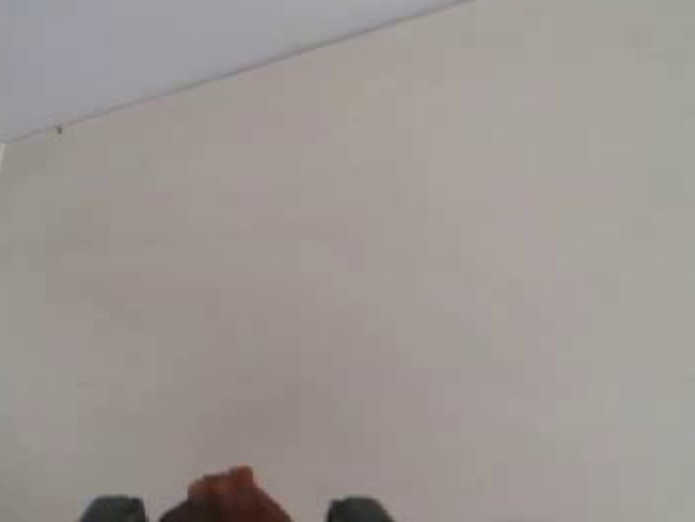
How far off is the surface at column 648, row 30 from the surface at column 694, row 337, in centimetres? 11.3 cm.
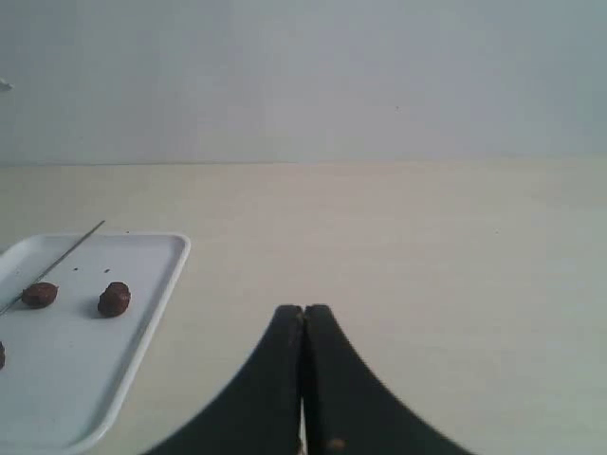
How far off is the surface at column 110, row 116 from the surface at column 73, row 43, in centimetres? 10.4 cm.
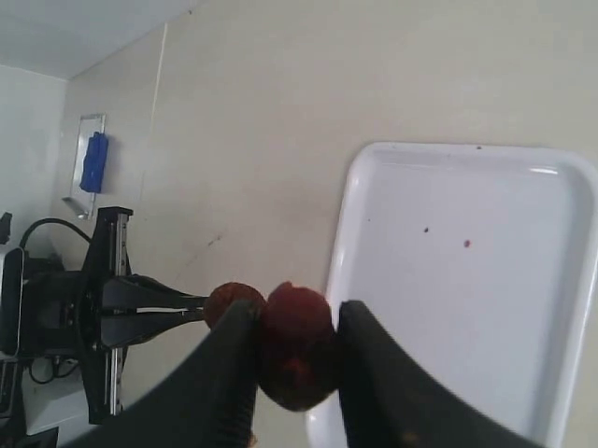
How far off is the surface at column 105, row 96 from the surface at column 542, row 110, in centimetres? 127.8 cm.
